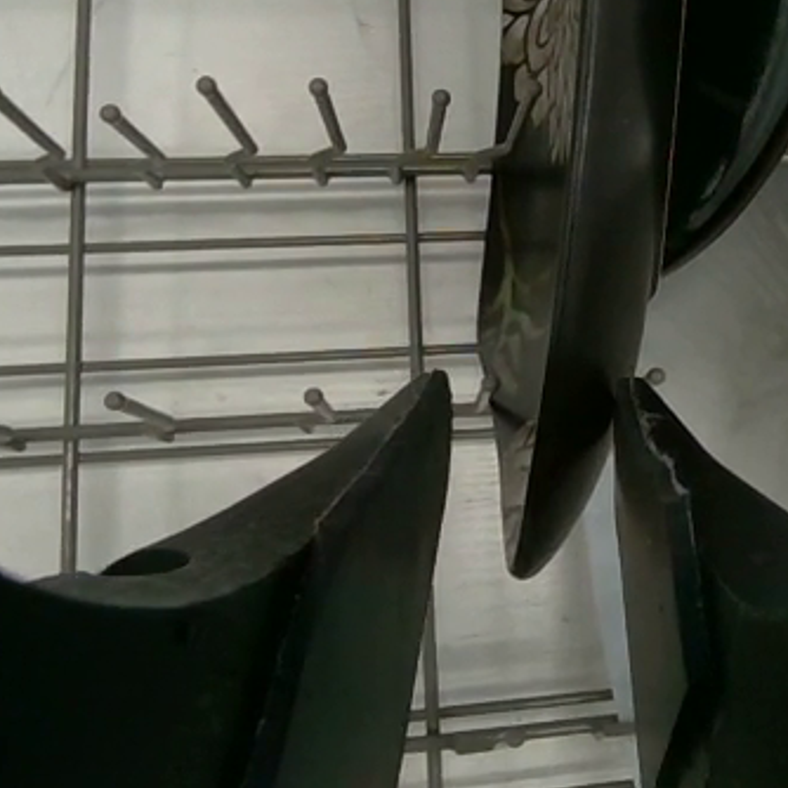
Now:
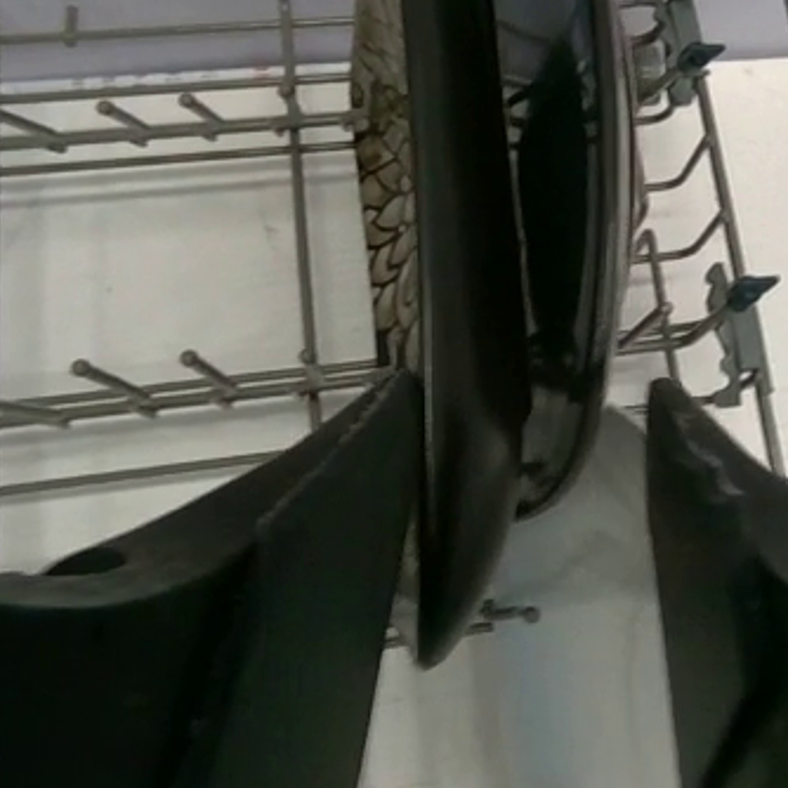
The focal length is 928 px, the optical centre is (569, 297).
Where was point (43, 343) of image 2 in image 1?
[130, 112]
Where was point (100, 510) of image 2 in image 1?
[183, 288]
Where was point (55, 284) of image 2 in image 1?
[143, 54]
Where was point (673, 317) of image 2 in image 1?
hidden
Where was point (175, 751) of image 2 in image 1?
on the gripper
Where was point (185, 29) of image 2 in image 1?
out of view
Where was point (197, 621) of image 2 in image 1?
on the gripper
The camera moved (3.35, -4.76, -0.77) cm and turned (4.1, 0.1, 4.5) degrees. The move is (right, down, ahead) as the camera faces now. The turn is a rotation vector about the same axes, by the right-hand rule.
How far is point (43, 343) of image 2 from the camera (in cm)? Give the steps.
Same point in image 1: (130, 112)
Lens distortion: small
Without the rotation = (130, 112) rotated by (-4.1, -0.1, -4.5) degrees = (122, 215)
Disparity in y = 215 - 343 = -128 px
Pixels from centre = 215 - 297 = -82 px
Depth = (focal length × move down - pixels from centre × move ahead) / disparity = (928 × (-4.76) - (-82) × (-0.77)) / (-128) = (-4417.28 - 63.14) / (-128) = -4480.42 / (-128) = 35.0 cm
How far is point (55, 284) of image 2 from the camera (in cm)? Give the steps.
Same point in image 1: (143, 54)
Lens distortion: small
Without the rotation = (143, 54) rotated by (-4.1, -0.1, -4.5) degrees = (132, 157)
Disparity in y = 157 - 284 = -127 px
Pixels from centre = 157 - 297 = -140 px
Depth = (focal length × move down - pixels from centre × move ahead) / disparity = (928 × (-4.76) - (-140) × (-0.77)) / (-127) = (-4417.28 - 107.8) / (-127) = -4525.08 / (-127) = 35.6 cm
